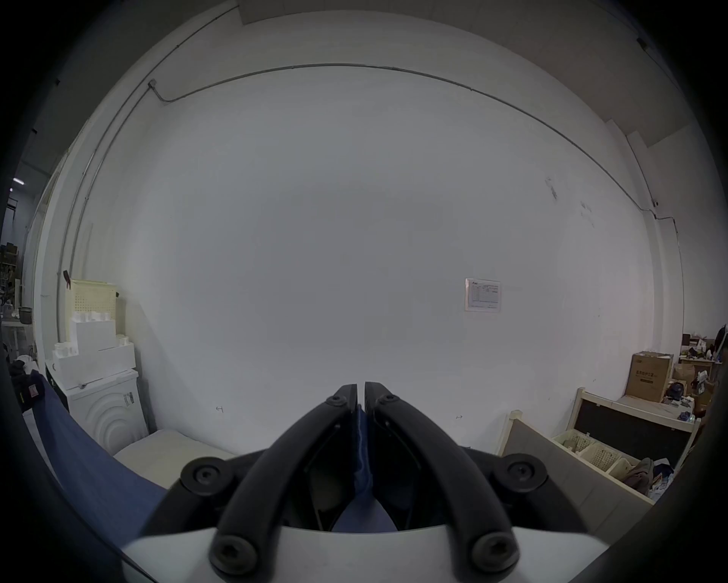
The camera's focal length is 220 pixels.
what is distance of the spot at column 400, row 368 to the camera 93.4 centimeters
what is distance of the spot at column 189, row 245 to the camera 91.4 centimeters
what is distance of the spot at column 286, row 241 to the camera 94.5 centimeters
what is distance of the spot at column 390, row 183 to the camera 99.3 centimeters
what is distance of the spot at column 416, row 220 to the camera 98.7 centimeters
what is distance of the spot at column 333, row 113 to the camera 101.1 centimeters
